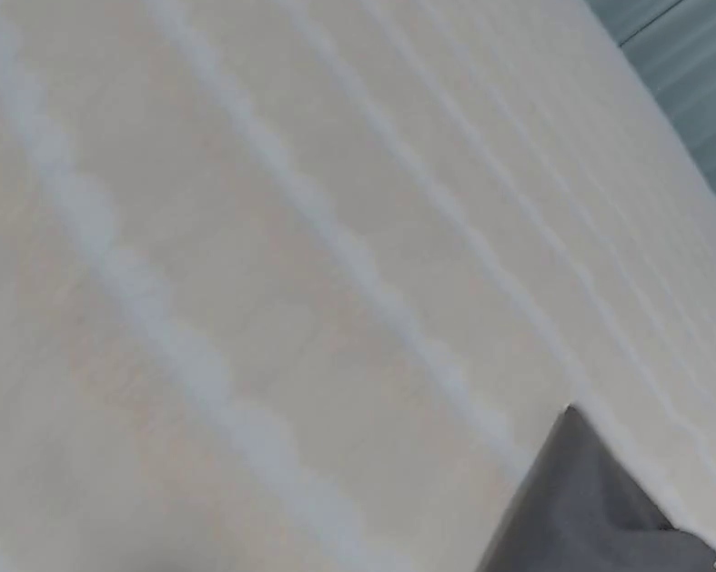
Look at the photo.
- the spot at (240,69) depth (centimeters): 21.5
- depth to the spot at (519,447) (centimeters): 18.7
- closer one (the spot at (488,371), the spot at (485,125)): spot at (488,371)
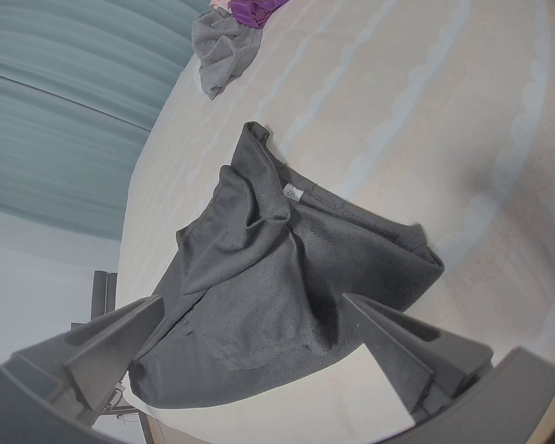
- the spot at (108,197) depth (centimeters): 150.6
- depth to the spot at (139,242) (centimeters): 50.2
- closer one (the spot at (219,81), the spot at (232,45)): spot at (232,45)
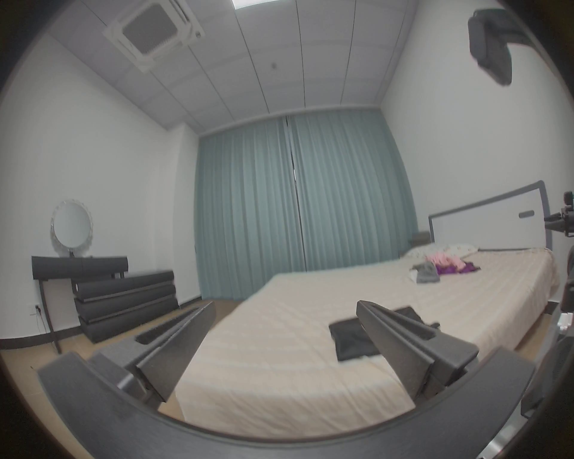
- the spot at (307,216) depth (centimeters): 201.5
- depth to the spot at (314,185) (centimeters): 204.0
- closer one (the spot at (261,309), the spot at (193,256)): spot at (261,309)
